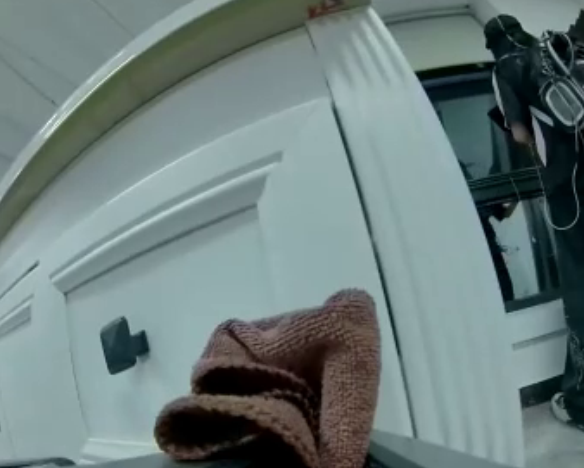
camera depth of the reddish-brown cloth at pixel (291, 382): 0.073 m
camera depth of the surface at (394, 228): 0.114 m
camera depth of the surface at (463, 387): 0.083 m
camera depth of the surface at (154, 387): 0.138 m
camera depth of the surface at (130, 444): 0.132 m
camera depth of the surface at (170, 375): 0.136 m
